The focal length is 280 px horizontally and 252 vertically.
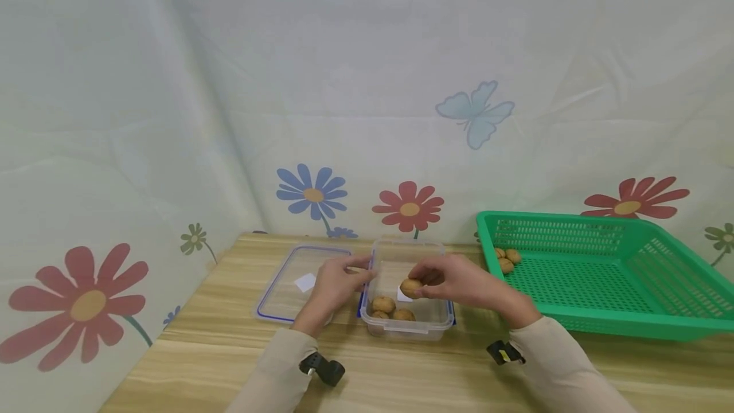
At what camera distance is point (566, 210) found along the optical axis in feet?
1.916

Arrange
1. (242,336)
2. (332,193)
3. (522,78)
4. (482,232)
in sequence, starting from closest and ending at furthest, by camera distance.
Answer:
1. (522,78)
2. (242,336)
3. (482,232)
4. (332,193)

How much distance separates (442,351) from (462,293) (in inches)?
5.64

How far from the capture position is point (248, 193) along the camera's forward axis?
0.629 meters

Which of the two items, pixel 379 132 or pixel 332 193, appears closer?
pixel 379 132

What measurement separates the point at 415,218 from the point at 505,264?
205mm

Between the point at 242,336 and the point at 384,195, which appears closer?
the point at 242,336

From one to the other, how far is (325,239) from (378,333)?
0.294 metres

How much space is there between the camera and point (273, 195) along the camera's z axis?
24.50 inches

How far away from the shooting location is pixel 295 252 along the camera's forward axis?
63.0cm

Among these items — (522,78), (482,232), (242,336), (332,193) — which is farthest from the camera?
(332,193)

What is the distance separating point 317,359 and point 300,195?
359 mm

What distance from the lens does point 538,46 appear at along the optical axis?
1.296 feet

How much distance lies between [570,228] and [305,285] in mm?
560

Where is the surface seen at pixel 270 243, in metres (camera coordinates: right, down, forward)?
(-0.242, 0.092, 0.660)

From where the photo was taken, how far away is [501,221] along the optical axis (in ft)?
1.976

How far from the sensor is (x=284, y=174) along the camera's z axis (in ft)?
1.884

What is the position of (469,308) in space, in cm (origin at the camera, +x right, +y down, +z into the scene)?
(17.5, 20.4, 51.6)

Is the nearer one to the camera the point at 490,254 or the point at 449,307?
the point at 449,307

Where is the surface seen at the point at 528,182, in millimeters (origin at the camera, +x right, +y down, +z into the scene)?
(299, -54, 544)

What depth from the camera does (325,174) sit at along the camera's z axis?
0.555 meters

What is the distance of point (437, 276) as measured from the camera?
46.4cm

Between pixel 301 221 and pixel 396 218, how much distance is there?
22.6 cm
